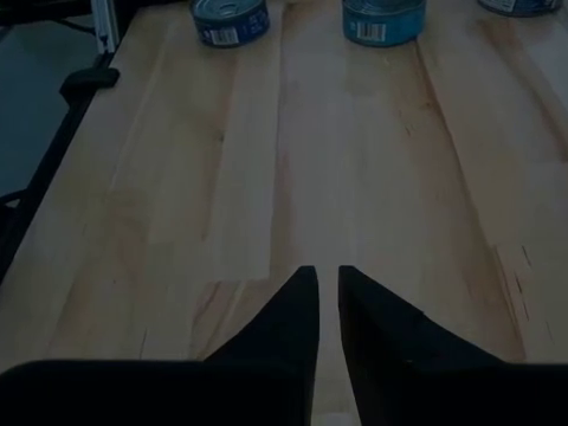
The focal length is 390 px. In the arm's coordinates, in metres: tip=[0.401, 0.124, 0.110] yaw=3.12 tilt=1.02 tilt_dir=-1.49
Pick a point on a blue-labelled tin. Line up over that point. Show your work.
Blue-labelled tin: at (232, 21)
Where the gripper would land: (347, 385)
Gap right in the picture ≈ -0.089 m
Gap up in the picture ≈ 0.353 m
Picture right, in the arm's axes = (cos(yaw), sin(yaw)) = (cos(3.12), sin(3.12)) = (-1.000, 0.022)
Picture up, in the arm's axes = (-sin(yaw), cos(yaw)) = (-0.022, -1.000)
Move = gap right × picture right + gap up × picture up = -0.089 × (-1.000, 0.022) + 0.353 × (-0.022, -1.000) = (0.081, -0.355) m
Goal = tip + move = (0.401, 0.124) + (0.081, -0.355) = (0.482, -0.231) m
Length of the move = √(0.081² + (-0.355)²) = 0.364 m
Lined up before moving (within 0.02 m)? 0.364 ≥ 0.02, so no
